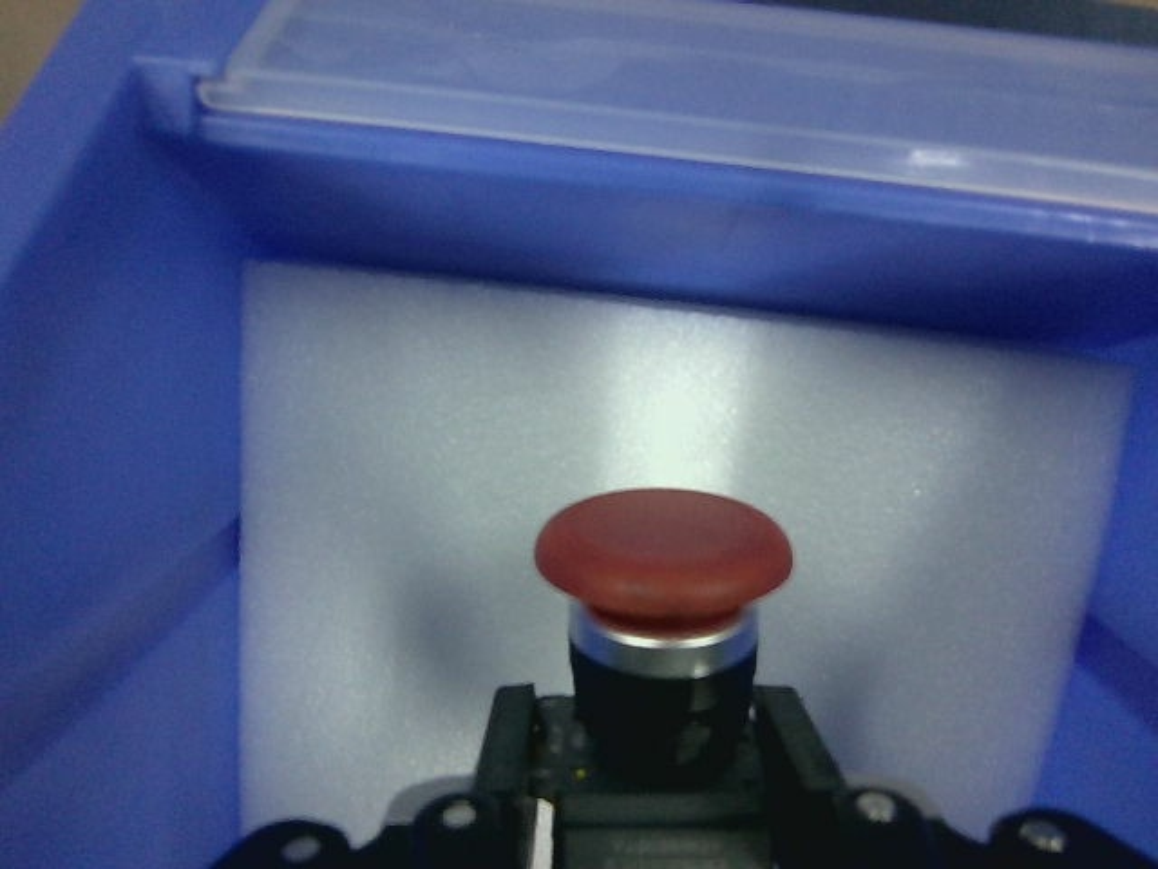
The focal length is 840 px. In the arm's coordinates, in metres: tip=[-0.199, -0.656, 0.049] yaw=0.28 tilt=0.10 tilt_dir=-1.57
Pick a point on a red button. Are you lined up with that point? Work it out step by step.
Red button: pixel (661, 560)
Going straight down, the gripper lands at: (641, 683)
Offset right in the image ≈ 0.001 m
Offset up in the image ≈ 0.044 m
Image right, in the arm's axes = (cos(yaw), sin(yaw)) = (cos(0.28), sin(0.28)) = (0.961, 0.276)
Image up, in the arm's axes = (-sin(yaw), cos(yaw)) = (-0.276, 0.961)
Move = offset right × image right + offset up × image up = 0.001 × (0.961, 0.276) + 0.044 × (-0.276, 0.961) = (-0.011, 0.043) m
Goal = tip + move = (-0.199, -0.656) + (-0.011, 0.043) = (-0.210, -0.613) m
Length of the move = √((-0.011)² + 0.043²) = 0.044 m
Lined up (within 0.02 m)? 0.044 ≥ 0.02, so no
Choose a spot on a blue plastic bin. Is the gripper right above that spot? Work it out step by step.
Blue plastic bin: pixel (142, 185)
Going straight down, the gripper lands at: (641, 683)
Offset right in the image ≈ -0.074 m
Offset up in the image ≈ 0.101 m
Image right, in the arm's axes = (cos(yaw), sin(yaw)) = (cos(0.28), sin(0.28)) = (0.961, 0.276)
Image up, in the arm's axes = (-sin(yaw), cos(yaw)) = (-0.276, 0.961)
Move = offset right × image right + offset up × image up = -0.074 × (0.961, 0.276) + 0.101 × (-0.276, 0.961) = (-0.099, 0.077) m
Goal = tip + move = (-0.199, -0.656) + (-0.099, 0.077) = (-0.298, -0.579) m
Length of the move = √((-0.099)² + 0.077²) = 0.125 m
Lined up (within 0.02 m)? 0.125 ≥ 0.02, so no
